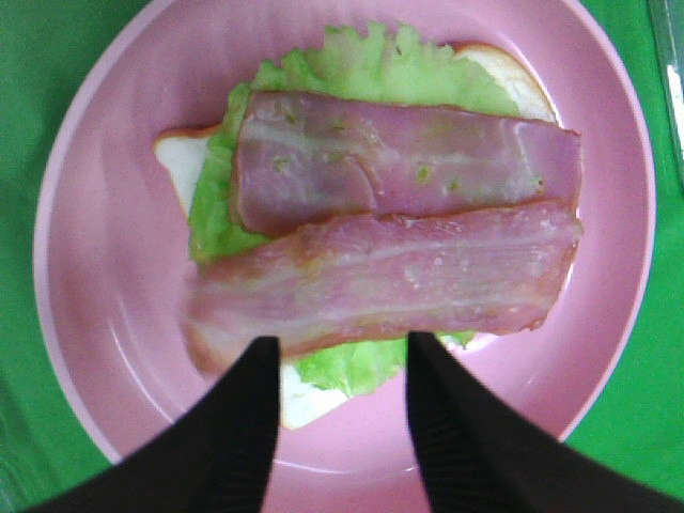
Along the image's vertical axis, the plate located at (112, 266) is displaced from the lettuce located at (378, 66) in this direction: down.
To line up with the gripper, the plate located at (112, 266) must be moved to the right in this image.
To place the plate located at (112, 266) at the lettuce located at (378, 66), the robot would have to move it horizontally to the right in the image.
